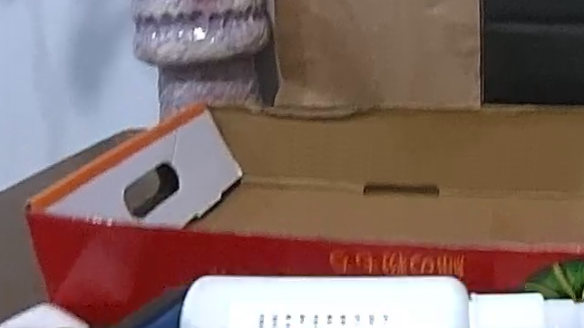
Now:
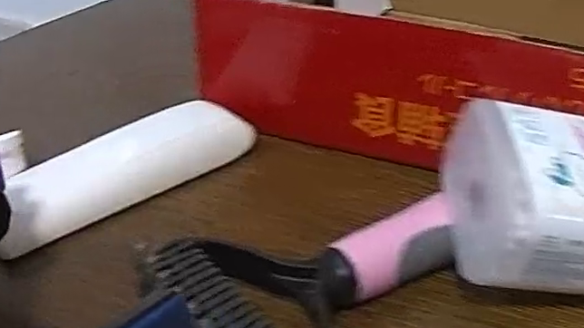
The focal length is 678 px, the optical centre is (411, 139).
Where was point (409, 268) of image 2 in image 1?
out of view
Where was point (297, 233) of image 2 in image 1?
out of view
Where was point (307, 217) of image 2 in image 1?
out of view
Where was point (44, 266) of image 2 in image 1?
out of view
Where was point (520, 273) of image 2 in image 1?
out of view
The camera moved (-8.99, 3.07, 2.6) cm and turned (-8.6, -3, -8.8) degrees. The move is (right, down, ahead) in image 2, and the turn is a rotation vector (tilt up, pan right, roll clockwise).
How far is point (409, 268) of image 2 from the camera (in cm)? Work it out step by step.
In image 1: out of view, so can't triangulate
Depth by eye ≈ 23.0 cm
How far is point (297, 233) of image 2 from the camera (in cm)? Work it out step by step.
In image 1: out of view, so can't triangulate
Depth by eye ≈ 26.4 cm
